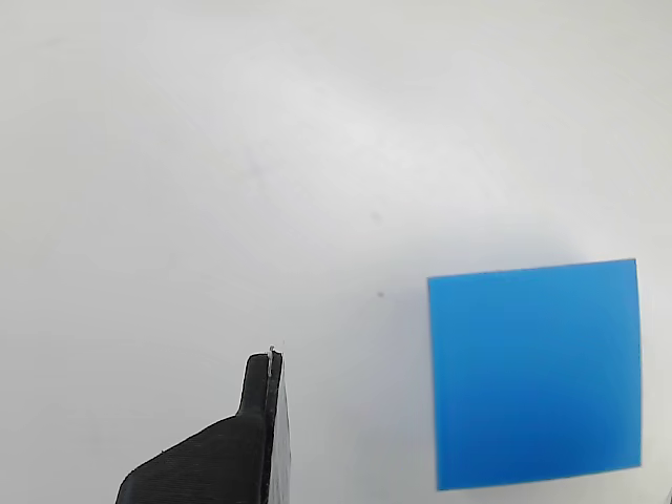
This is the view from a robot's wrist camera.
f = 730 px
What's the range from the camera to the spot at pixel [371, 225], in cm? Its depth is about 25.2 cm.
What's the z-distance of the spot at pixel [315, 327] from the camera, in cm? 25.0 cm.
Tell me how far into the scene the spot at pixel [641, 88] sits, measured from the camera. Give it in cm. It's roughly 24.6 cm from the lens.
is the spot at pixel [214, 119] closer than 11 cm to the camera no
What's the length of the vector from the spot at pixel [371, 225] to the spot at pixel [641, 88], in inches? It comes to 4.5 in.
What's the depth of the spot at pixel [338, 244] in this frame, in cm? 25.3 cm from the camera.
